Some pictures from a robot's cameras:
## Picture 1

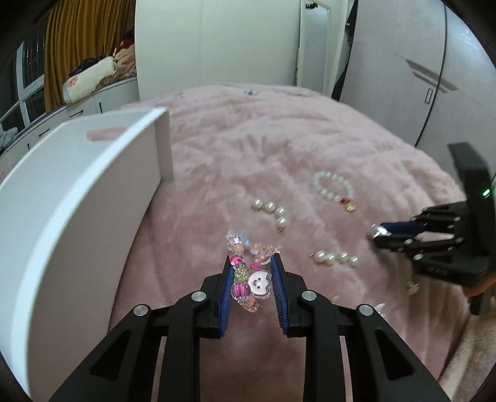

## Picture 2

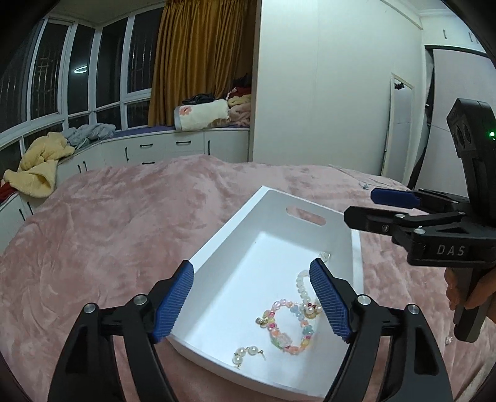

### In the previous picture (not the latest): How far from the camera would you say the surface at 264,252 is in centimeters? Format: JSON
{"answer_cm": 17.3}

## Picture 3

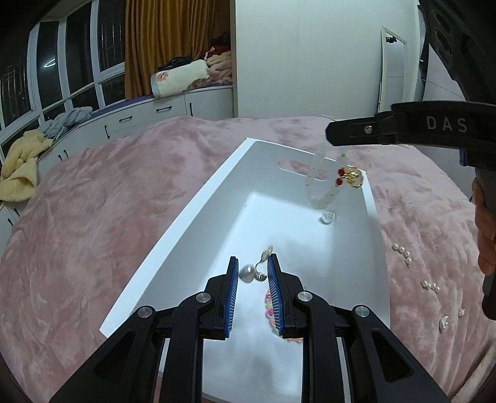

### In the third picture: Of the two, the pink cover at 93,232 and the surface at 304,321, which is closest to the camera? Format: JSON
{"answer": "surface at 304,321"}

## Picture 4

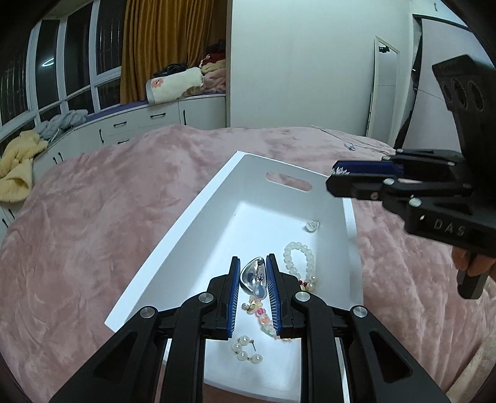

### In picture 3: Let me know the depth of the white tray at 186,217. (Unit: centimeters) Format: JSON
{"answer_cm": 15.1}

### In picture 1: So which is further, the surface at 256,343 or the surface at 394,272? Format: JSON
{"answer": "surface at 394,272"}

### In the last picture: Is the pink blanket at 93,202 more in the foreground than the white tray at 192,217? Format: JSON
{"answer": false}

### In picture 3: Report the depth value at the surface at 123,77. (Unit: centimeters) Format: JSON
{"answer_cm": 132.1}

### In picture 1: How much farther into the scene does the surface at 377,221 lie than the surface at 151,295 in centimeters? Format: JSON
{"answer_cm": 8.2}

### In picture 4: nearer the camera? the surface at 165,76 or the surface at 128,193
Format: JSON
{"answer": "surface at 128,193"}

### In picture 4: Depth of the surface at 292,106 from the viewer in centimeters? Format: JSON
{"answer_cm": 114.7}

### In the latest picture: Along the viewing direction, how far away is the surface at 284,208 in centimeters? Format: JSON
{"answer_cm": 34.0}

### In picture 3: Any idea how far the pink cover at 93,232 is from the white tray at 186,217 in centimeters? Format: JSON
{"answer_cm": 23.9}

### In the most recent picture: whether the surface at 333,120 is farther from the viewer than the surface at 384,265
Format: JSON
{"answer": true}

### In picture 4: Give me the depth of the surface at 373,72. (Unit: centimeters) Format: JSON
{"answer_cm": 101.0}

